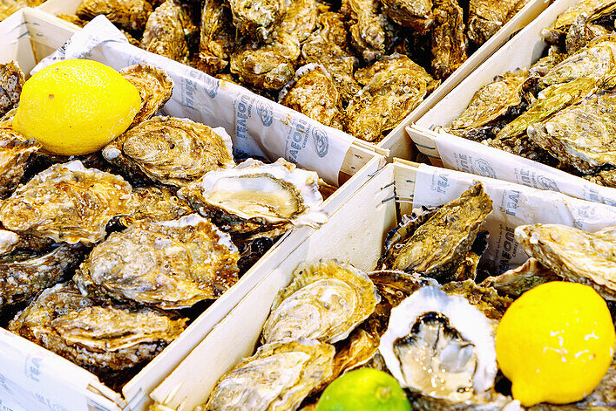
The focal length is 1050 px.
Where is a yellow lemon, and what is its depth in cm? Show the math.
Pixel: (76, 107)
Edges: (15, 114), (140, 98)
Size in the image = √((140 - 15)² + (114 - 98)²) = 126 px
True size ≈ 7.5 cm
Distance from the camera = focal length × true size / size in the image = 1050 × 7.5 / 126 = 62.5 cm
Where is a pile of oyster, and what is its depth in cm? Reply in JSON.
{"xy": [314, 9], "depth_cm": 77.8}
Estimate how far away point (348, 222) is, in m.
0.645
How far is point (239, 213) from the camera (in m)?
0.602
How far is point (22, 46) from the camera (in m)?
0.786
